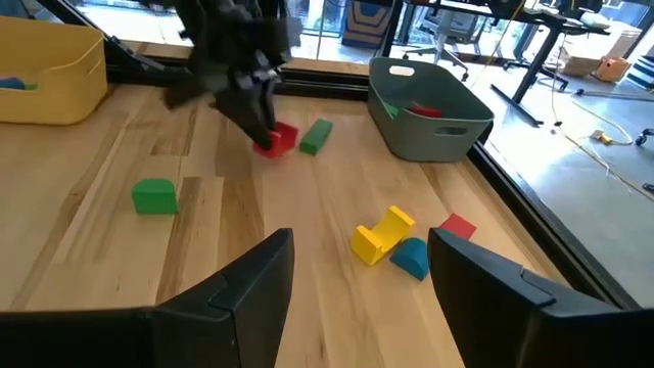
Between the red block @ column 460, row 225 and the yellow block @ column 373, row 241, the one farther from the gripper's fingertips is the red block.
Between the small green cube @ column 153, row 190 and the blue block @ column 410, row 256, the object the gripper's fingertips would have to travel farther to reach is the small green cube.
